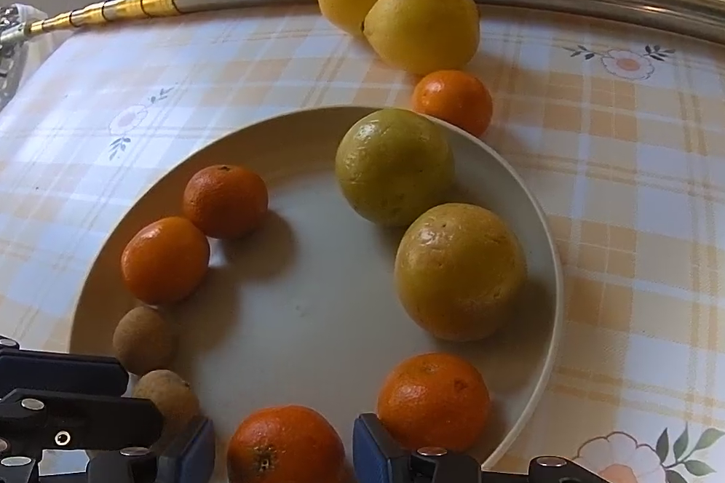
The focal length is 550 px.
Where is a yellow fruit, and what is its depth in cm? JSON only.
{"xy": [458, 272], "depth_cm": 16.4}
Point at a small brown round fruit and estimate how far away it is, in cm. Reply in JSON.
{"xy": [143, 348], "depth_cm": 21.7}
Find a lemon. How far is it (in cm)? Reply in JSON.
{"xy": [422, 25], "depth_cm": 24.3}
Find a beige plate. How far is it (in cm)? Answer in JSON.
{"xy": [297, 314], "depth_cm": 22.1}
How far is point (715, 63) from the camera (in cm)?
22.0
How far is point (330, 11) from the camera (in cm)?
29.9
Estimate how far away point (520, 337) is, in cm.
17.3
